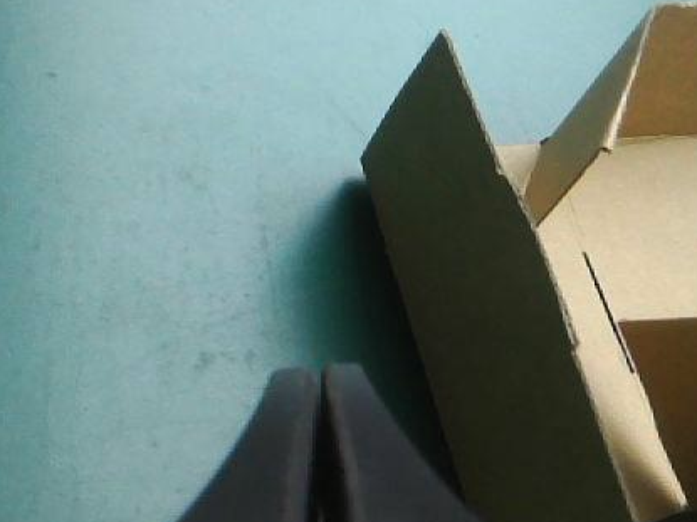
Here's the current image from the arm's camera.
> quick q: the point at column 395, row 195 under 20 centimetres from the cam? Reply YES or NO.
NO
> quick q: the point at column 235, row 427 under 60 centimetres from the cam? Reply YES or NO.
YES
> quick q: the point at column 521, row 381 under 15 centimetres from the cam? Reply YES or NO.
NO
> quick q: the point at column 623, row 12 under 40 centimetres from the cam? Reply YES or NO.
NO
